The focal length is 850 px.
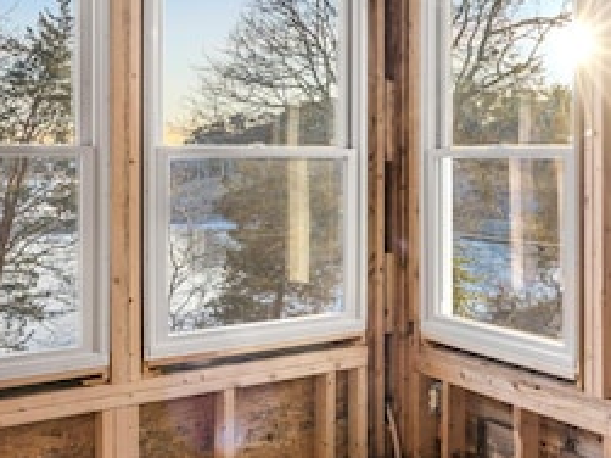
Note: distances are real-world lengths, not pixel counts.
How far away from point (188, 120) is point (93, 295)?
0.79 metres

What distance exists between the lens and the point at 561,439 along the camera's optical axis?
338cm

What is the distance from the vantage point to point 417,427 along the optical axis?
4.12 m

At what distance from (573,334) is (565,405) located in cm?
27

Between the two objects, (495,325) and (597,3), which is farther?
(495,325)

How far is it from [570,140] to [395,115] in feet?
3.64

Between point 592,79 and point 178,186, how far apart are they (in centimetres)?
174

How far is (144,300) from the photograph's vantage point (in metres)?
3.62

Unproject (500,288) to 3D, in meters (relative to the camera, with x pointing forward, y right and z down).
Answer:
(3.62, 0.84, 0.26)

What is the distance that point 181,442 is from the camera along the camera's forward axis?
380cm

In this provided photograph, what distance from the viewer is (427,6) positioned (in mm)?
3859

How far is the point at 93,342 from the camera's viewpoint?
3578 mm

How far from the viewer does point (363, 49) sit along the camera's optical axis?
13.1 feet

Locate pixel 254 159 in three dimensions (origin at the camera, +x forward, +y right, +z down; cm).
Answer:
(383, -21, -31)

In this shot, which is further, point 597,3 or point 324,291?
point 324,291

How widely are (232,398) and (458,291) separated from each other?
3.54ft

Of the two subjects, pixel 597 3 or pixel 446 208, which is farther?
pixel 446 208

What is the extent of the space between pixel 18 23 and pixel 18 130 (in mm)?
400

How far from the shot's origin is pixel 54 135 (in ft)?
11.4

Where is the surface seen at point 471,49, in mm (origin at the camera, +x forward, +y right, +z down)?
(3694, 733, -795)

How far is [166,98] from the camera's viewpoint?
364 centimetres
